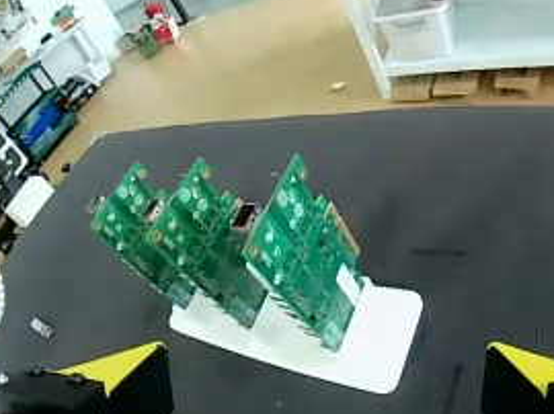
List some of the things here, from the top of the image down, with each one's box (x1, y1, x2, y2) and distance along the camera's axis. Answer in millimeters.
1. green circuit board: [246, 156, 365, 350]; 234 mm
2. green circuit board: [150, 160, 267, 328]; 266 mm
3. green circuit board: [90, 164, 195, 307]; 290 mm

